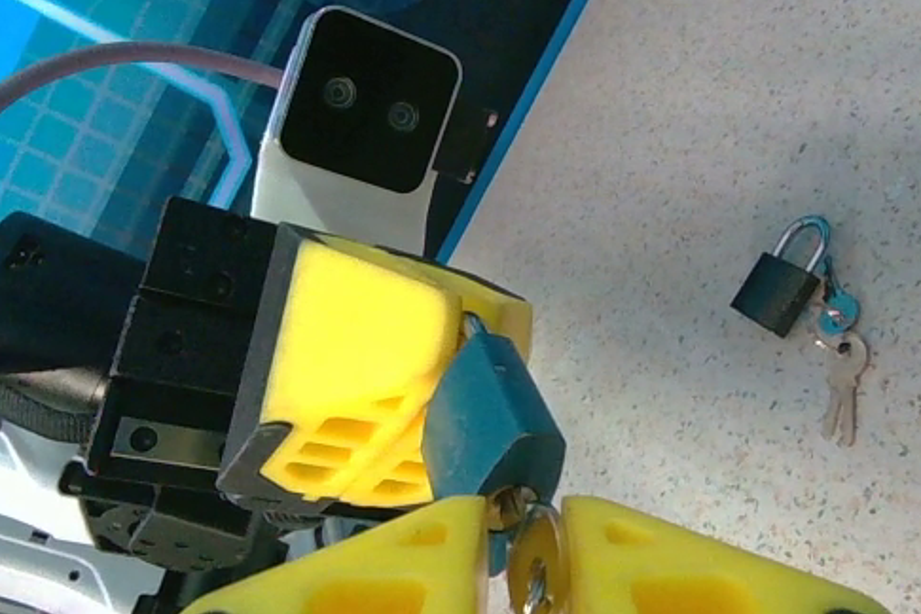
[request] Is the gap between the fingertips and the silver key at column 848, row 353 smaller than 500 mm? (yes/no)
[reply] yes
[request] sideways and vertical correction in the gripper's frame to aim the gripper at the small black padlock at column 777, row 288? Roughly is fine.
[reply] Go 10 cm to the right and 7 cm down.
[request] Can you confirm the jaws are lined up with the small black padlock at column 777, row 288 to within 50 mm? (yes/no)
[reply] no
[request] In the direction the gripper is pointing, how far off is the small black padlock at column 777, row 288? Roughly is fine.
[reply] About 19 cm, forward only.
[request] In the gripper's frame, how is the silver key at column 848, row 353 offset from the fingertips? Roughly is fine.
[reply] In the gripper's own frame, the offset from the fingertips to the silver key at column 848, row 353 is 12 cm to the right, 8 cm down and 16 cm forward.
